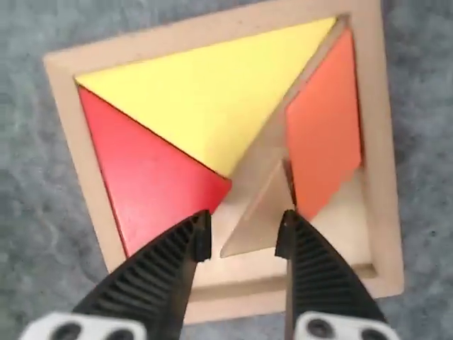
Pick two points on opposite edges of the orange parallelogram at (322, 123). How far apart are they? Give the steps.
Actual size ≈ 2.6 cm
Endpoints: (286, 127), (359, 121)
Apparent size = √((359 − 286)² + (127 − 121)²) = 73 px
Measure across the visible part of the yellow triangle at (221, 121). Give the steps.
Actual size ≈ 4.7 cm
Endpoints: (204, 47), (233, 171)
Apparent size = √((233 − 204)² + (171 − 47)²) = 127 px
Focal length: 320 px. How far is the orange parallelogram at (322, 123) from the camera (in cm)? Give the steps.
Distance = focal length × actual size ÷ apparent size = 320 × 2.6 ÷ 73 = 11.4 cm
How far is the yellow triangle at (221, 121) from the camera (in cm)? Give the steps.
Distance = focal length × actual size ÷ apparent size = 320 × 4.7 ÷ 127 = 11.8 cm
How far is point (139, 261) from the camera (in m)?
0.095
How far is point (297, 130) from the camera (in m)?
0.118
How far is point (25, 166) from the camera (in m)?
0.138
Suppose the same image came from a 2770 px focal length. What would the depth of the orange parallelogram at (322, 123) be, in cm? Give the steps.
Distance = focal length × actual size ÷ apparent size = 2770 × 2.6 ÷ 73 = 98.7 cm
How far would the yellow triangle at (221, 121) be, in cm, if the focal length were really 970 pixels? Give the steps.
Distance = focal length × actual size ÷ apparent size = 970 × 4.7 ÷ 127 = 35.9 cm
